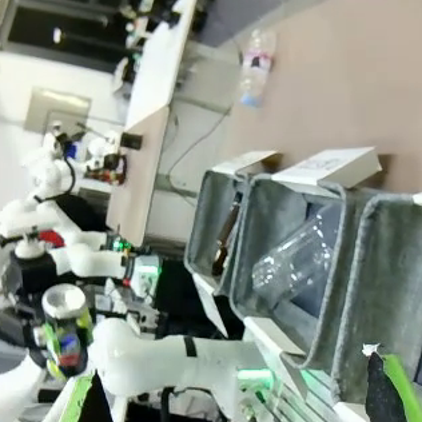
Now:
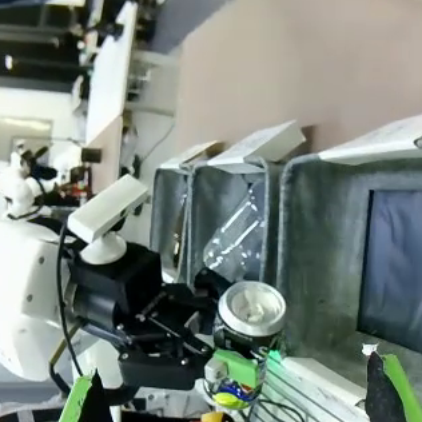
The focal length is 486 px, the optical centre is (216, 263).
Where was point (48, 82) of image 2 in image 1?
[91, 60]
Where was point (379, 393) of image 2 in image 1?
on the gripper
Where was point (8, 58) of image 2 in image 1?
[57, 31]
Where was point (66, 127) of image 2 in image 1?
[104, 107]
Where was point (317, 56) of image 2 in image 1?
[402, 83]
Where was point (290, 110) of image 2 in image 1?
[364, 132]
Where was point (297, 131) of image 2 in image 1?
[374, 159]
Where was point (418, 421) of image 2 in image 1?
on the gripper
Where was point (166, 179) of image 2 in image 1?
[215, 182]
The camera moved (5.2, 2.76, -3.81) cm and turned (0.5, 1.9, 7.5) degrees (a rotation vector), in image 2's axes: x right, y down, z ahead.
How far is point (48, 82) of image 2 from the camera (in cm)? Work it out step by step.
Match in image 1: (91, 60)
Lens distortion: too large to triangulate
Depth by eye ≈ 478.6 cm
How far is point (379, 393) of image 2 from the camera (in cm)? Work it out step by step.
Match in image 1: it moves with the camera, so can't triangulate
Depth by eye ≈ 13.0 cm
